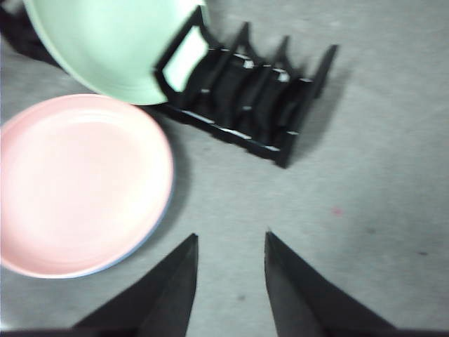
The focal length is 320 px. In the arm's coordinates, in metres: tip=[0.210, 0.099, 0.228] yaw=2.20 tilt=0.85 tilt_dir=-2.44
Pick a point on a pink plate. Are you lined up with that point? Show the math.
Pink plate: pixel (88, 159)
Going straight down, the gripper lands at: (245, 297)
Error right in the image ≈ -0.178 m
Error up in the image ≈ 0.144 m
Image right, in the arm's axes = (cos(yaw), sin(yaw)) = (cos(2.20), sin(2.20)) = (-0.589, 0.808)
Image up, in the arm's axes = (-sin(yaw), cos(yaw)) = (-0.808, -0.589)
Move = error right * image right + error up * image up = -0.178 * (-0.589, 0.808) + 0.144 * (-0.808, -0.589) = (-0.012, -0.229) m
Target = tip + move = (0.210, 0.099) + (-0.012, -0.229) = (0.198, -0.130) m
Distance to move = sqrt((-0.012)^2 + (-0.229)^2) = 0.229 m
Lined up (within 0.02 m)? 0.229 >= 0.02, so no
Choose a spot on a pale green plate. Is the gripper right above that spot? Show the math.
Pale green plate: pixel (108, 42)
Going straight down, the gripper lands at: (245, 297)
Error right in the image ≈ -0.146 m
Error up in the image ≈ 0.253 m
Image right, in the arm's axes = (cos(yaw), sin(yaw)) = (cos(2.20), sin(2.20)) = (-0.589, 0.808)
Image up, in the arm's axes = (-sin(yaw), cos(yaw)) = (-0.808, -0.589)
Move = error right * image right + error up * image up = -0.146 * (-0.589, 0.808) + 0.253 * (-0.808, -0.589) = (-0.118, -0.267) m
Target = tip + move = (0.210, 0.099) + (-0.118, -0.267) = (0.092, -0.168) m
Distance to move = sqrt((-0.118)^2 + (-0.267)^2) = 0.292 m
Lined up (within 0.02 m)? 0.292 >= 0.02, so no
